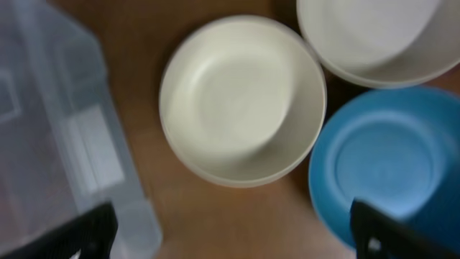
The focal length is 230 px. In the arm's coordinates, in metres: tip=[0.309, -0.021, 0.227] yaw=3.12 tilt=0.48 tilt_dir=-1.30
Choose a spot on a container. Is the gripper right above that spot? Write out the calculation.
Container: pixel (67, 170)
Going straight down, the gripper lands at: (254, 159)
Error right in the image ≈ -0.298 m
Error up in the image ≈ -0.023 m
Image right, in the arm's axes = (cos(yaw), sin(yaw)) = (cos(3.12), sin(3.12)) = (-1.000, 0.022)
Image up, in the arm's axes = (-sin(yaw), cos(yaw)) = (-0.022, -1.000)
Move = error right · image right + error up · image up = -0.298 · (-1.000, 0.022) + (-0.023) · (-0.022, -1.000) = (0.299, 0.016) m
Target = tip + move = (0.309, -0.021) + (0.299, 0.016) = (0.608, -0.005) m
Distance to move = √(0.299² + 0.016²) = 0.299 m
Lined up (within 0.02 m)? 0.299 ≥ 0.02, so no
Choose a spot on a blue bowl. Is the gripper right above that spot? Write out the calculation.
Blue bowl: pixel (385, 160)
Going straight down, the gripper lands at: (254, 159)
Error right in the image ≈ 0.171 m
Error up in the image ≈ 0.001 m
Image right, in the arm's axes = (cos(yaw), sin(yaw)) = (cos(3.12), sin(3.12)) = (-1.000, 0.022)
Image up, in the arm's axes = (-sin(yaw), cos(yaw)) = (-0.022, -1.000)
Move = error right · image right + error up · image up = 0.171 · (-1.000, 0.022) + 0.001 · (-0.022, -1.000) = (-0.171, 0.003) m
Target = tip + move = (0.309, -0.021) + (-0.171, 0.003) = (0.138, -0.018) m
Distance to move = √((-0.171)² + 0.003²) = 0.171 m
Lined up (within 0.02 m)? 0.171 ≥ 0.02, so no
